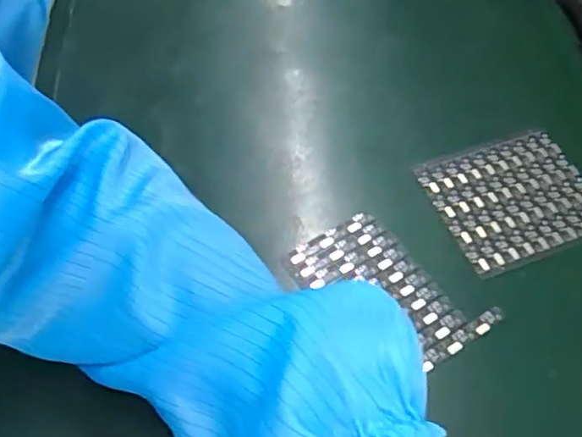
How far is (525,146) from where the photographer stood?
0.394 m

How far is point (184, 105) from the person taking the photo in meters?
0.416

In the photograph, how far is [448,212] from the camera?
1.197 ft

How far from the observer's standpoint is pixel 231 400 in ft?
0.760

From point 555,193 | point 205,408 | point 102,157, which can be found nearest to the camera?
point 205,408

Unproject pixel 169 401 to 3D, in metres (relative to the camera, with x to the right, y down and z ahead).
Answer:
(-0.048, 0.072, 0.246)

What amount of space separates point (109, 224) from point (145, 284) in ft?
0.102

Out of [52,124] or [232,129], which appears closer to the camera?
[52,124]

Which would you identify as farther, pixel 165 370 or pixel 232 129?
pixel 232 129

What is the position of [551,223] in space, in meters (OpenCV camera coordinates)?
(0.157, 0.003, 0.361)

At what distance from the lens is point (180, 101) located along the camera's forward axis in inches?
16.40

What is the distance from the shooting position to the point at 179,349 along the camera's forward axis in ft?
0.792

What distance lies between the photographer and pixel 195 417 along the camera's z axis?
242mm

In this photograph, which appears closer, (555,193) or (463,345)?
(463,345)

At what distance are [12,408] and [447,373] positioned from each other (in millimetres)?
220

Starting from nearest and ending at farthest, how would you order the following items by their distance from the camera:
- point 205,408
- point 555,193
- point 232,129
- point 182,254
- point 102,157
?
point 205,408 < point 182,254 < point 102,157 < point 555,193 < point 232,129

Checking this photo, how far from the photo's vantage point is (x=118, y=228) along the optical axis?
0.860 feet

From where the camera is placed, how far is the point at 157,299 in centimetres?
25.3

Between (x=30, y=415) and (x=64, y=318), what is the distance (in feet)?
0.250

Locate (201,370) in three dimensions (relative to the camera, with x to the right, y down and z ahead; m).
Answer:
(-0.034, 0.058, 0.236)

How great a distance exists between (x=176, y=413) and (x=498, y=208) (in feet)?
0.740
